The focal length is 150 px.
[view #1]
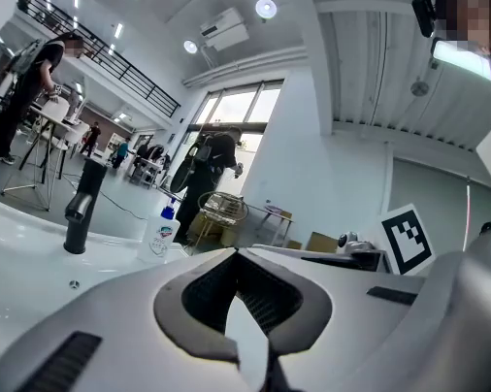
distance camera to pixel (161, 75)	13.4 ft
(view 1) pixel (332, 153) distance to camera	7.1 ft
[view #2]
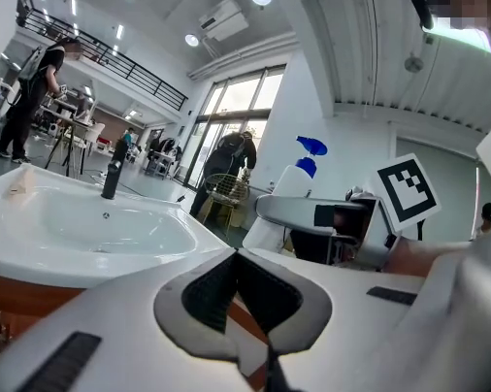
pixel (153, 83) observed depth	13.4 ft
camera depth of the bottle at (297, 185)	0.5 ft
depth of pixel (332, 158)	6.8 ft
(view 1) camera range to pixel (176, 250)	1.4 ft
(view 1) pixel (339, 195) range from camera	6.5 ft
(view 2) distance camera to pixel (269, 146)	9.1 ft
